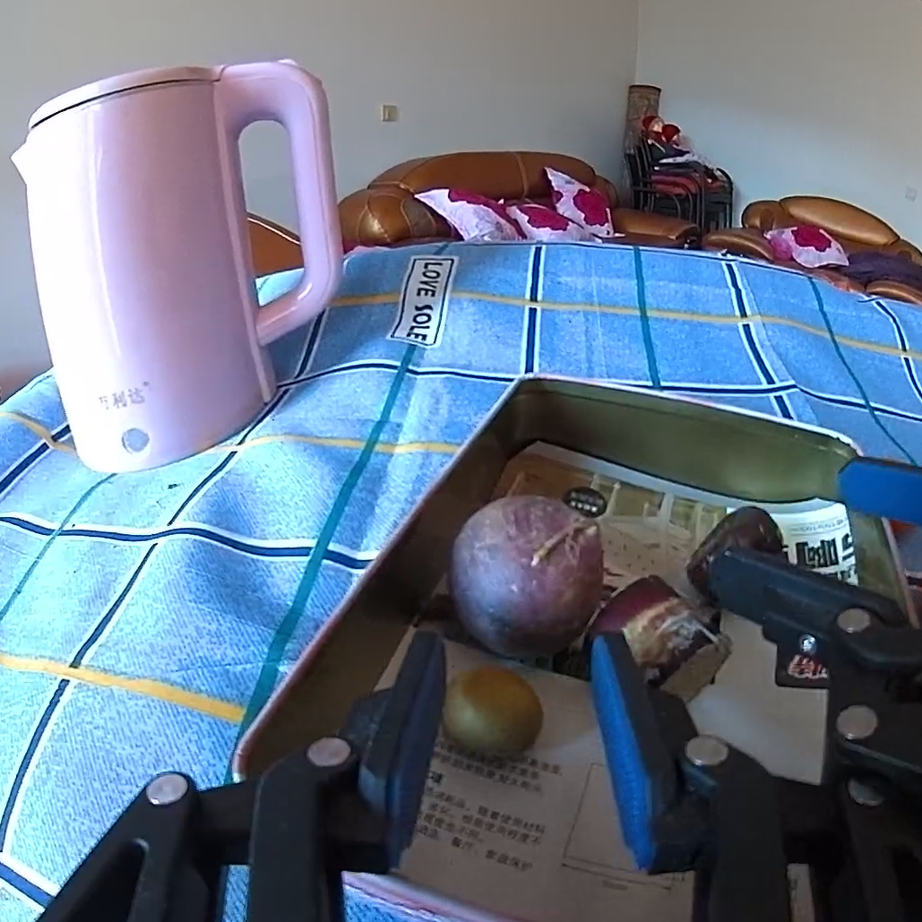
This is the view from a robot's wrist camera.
Query: Shifting my gaze from the tall pink kettle to the small brown-green round fruit at pixel [490, 708] in this shot, do my eyes move left or right?
Result: right
Query: If the arm is centered on the purple fruit at pixel [525, 570] and needs to be centered on the tall pink kettle, does it move left or right in the camera view?
Result: left
Query: If the camera faces along -z, as in OpenGL, which would have the smaller z coordinate, the small brown-green round fruit at pixel [490, 708] or the tall pink kettle?
Result: the tall pink kettle
